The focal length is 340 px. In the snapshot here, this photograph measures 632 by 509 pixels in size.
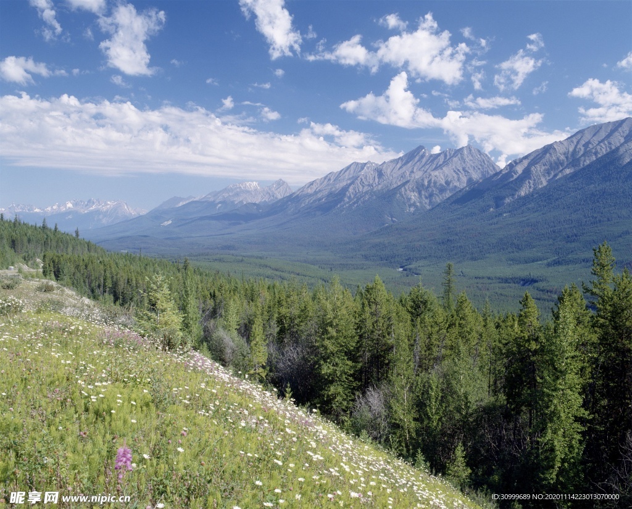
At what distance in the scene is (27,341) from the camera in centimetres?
947

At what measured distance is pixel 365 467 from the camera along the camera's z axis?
8.24m

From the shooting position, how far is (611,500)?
16609 mm

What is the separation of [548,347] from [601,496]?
756 centimetres

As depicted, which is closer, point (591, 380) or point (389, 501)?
point (389, 501)

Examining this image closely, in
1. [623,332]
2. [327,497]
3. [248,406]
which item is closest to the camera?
[327,497]

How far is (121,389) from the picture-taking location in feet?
23.0

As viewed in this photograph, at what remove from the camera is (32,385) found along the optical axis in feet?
21.7

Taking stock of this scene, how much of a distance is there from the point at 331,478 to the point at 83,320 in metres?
12.9

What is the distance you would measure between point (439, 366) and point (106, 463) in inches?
1319

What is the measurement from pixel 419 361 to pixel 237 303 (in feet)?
127

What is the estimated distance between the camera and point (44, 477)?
165 inches

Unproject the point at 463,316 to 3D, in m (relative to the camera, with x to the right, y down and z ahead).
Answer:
(19.54, 8.24, 44.41)

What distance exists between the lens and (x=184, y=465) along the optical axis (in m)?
5.26

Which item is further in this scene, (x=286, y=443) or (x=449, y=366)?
(x=449, y=366)

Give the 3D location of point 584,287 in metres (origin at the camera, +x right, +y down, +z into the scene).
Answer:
(21.94, 2.67, 27.42)

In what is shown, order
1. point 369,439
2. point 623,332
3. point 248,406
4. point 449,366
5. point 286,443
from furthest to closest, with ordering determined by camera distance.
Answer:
point 449,366 → point 623,332 → point 369,439 → point 248,406 → point 286,443

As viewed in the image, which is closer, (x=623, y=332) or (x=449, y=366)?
(x=623, y=332)

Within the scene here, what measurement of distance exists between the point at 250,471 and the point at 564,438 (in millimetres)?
21423

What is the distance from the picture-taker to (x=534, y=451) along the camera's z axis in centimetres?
2150

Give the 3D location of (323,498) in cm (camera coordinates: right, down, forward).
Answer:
(12, 415, 572)

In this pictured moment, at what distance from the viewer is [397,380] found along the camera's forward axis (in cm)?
2750

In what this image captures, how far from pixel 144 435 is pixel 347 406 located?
94.4ft
